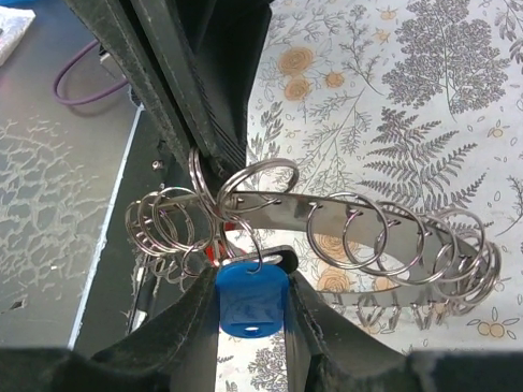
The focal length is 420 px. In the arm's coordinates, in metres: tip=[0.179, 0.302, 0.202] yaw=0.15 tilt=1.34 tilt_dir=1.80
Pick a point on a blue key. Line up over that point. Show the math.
Blue key: at (252, 298)
Spot straight below the gripper: (253, 279)
Offset right in the image ≈ 0.004 m
Offset up in the image ≈ -0.010 m
Image right, in the arm's axes = (cos(yaw), sin(yaw)) = (cos(0.15), sin(0.15)) = (0.989, 0.149)
Image up, in the arm's axes = (-sin(yaw), cos(yaw)) = (-0.149, 0.989)
Move = offset right · image right + offset up · image up = 0.004 · (0.989, 0.149) + (-0.010) · (-0.149, 0.989) = (0.005, -0.009) m
Goal = tip + move = (0.179, 0.302) + (0.005, -0.009) = (0.184, 0.293) m
Distance to move = √(0.005² + (-0.009)²) = 0.010 m
Lined up to begin with (within 0.02 m)? 0.010 < 0.02, so yes
